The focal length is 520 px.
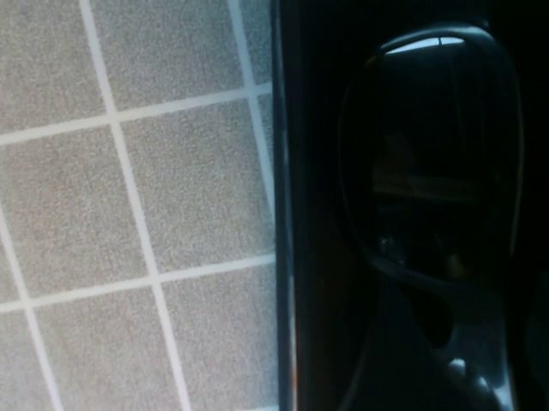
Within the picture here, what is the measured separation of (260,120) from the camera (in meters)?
0.140

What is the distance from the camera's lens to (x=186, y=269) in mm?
149

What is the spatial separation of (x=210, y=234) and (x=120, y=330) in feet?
0.132

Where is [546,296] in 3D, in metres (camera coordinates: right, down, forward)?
(0.062, 0.018, 0.119)

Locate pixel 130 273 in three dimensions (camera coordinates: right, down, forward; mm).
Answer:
(-41, 16, 150)

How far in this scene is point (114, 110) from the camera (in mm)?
140

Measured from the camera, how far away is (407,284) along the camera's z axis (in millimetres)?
134

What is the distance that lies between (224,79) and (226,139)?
0.052ft

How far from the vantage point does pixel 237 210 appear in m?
0.145

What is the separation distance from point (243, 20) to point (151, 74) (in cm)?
2.8

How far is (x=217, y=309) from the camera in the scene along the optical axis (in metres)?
0.151

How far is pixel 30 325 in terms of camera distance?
6.06 inches

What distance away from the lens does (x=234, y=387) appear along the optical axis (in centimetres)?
15.6

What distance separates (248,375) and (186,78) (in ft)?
0.285

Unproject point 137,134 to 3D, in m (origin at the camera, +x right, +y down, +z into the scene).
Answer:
(-0.037, -0.022, 0.142)

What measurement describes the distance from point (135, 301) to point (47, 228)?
3.2 cm

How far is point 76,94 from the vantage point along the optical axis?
0.458 feet

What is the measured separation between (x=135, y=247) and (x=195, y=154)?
0.104 ft
